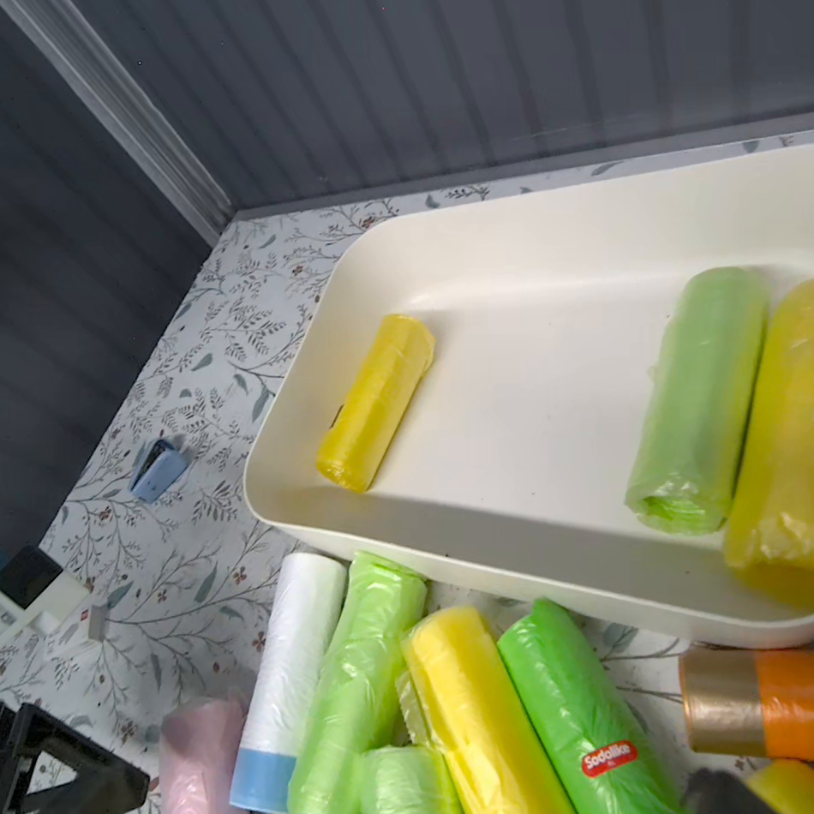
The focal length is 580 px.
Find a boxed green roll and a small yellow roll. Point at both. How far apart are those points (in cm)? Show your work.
Boxed green roll: at (589, 730), depth ≈ 26.7 cm
Small yellow roll: at (794, 537), depth ≈ 25.7 cm
Offset in the image plane ≈ 12.2 cm
Depth offset = 26.7 − 25.7 = 1.0 cm
Total distance = √(offset in the image plane² + depth offset²) = √(12.2² + 1.0²) = 12.2 cm
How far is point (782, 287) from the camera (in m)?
0.363
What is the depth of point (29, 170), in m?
0.640
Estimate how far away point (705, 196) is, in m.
0.348
